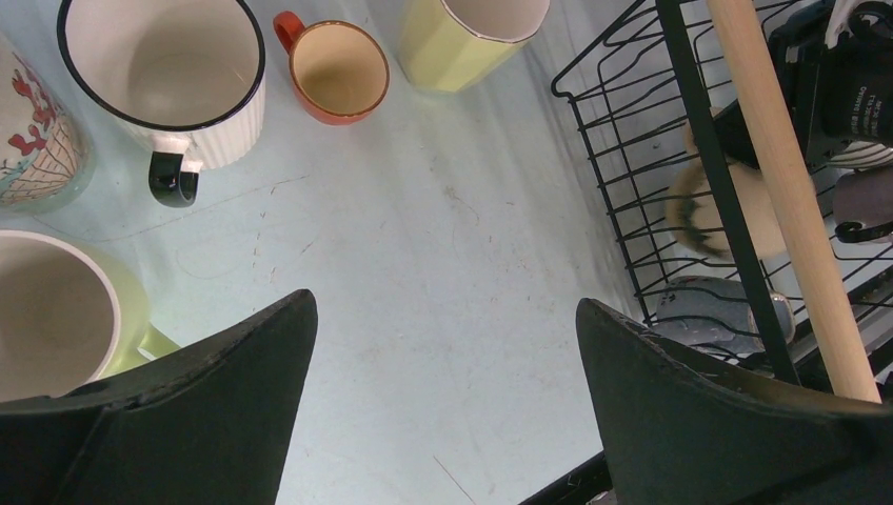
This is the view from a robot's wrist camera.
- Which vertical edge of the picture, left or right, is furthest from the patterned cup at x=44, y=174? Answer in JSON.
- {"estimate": "right"}
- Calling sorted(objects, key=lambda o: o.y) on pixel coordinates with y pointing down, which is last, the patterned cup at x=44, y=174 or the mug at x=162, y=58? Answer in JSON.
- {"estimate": "the patterned cup"}
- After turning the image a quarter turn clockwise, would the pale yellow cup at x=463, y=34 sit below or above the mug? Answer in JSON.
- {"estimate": "below"}
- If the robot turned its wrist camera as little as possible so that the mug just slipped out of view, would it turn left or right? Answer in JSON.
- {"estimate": "right"}
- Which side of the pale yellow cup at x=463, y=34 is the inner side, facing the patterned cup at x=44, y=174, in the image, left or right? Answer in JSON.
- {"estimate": "left"}
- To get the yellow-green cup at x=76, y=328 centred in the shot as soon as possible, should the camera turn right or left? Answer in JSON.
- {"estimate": "left"}
